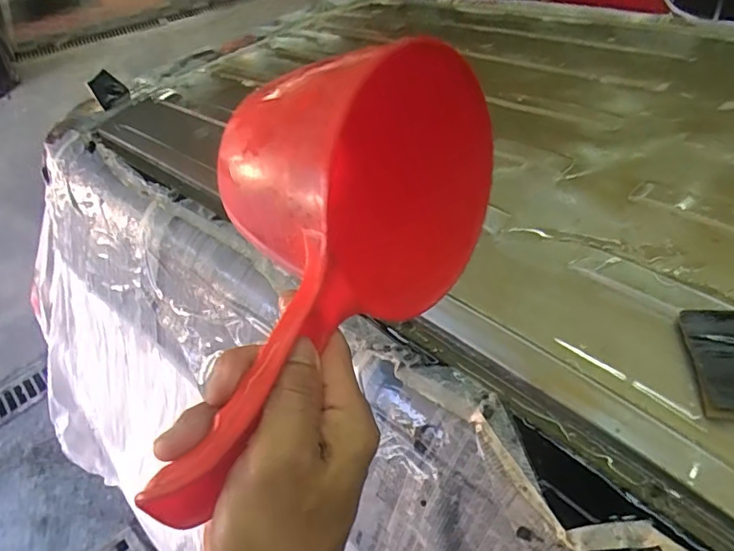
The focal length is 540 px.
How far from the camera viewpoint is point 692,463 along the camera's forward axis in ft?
1.528

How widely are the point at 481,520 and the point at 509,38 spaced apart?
3.271 feet

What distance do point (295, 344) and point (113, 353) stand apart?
964 millimetres

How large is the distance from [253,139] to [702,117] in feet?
2.580

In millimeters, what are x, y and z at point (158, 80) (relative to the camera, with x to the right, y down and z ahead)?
(-540, -504, 1398)

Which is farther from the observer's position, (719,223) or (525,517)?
(719,223)

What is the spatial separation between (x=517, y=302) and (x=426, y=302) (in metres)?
0.290

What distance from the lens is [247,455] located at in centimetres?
21.4

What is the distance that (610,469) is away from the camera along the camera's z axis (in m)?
0.489

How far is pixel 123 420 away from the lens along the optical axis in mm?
1076

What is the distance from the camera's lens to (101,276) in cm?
103.5

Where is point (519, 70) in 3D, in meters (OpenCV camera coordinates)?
(0.292, -0.392, 1.032)

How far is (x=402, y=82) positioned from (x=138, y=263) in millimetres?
766

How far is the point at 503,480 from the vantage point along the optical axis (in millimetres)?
492

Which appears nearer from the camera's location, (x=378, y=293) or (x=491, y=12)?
(x=378, y=293)

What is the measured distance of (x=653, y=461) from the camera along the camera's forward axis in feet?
1.564

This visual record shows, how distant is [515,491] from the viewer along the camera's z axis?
0.484 meters

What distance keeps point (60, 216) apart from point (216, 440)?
112.6cm

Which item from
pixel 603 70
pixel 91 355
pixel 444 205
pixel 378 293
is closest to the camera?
pixel 378 293

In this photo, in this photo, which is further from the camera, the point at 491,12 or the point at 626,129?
the point at 491,12

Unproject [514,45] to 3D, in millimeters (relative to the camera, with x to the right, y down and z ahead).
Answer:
(304, -475, 1117)

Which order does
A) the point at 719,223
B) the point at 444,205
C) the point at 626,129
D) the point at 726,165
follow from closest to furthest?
the point at 444,205 < the point at 719,223 < the point at 726,165 < the point at 626,129

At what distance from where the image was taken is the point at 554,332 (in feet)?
1.855
